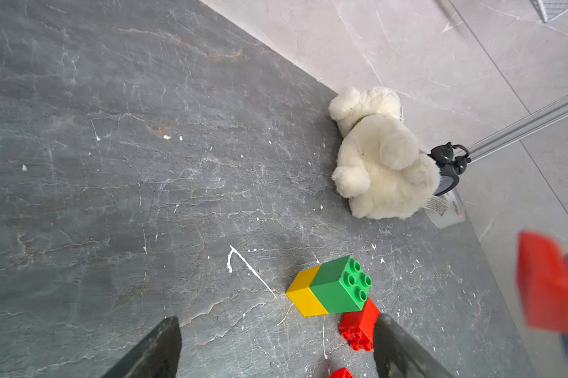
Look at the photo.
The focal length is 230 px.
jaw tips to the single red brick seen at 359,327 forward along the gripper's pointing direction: 4 in
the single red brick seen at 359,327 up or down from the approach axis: down
